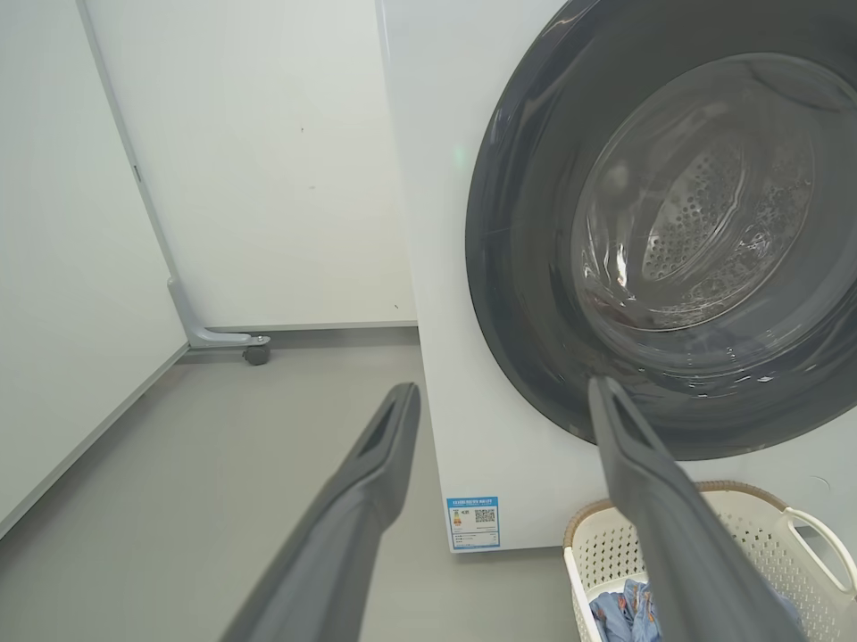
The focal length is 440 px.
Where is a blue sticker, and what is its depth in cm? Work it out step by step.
Pixel: (472, 511)
Edge pixels: (449, 524), (498, 521)
Size in the image = √((498 - 449)² + (524 - 521)²) = 49 px
True size ≈ 6.5 cm
Depth = focal length · true size / size in the image = 440 · 6.5 / 49 = 58.4 cm
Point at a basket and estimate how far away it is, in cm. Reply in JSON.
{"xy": [758, 518], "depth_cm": 55.6}
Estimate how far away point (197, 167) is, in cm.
90.0
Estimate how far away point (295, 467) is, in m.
0.79
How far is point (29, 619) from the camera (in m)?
0.54
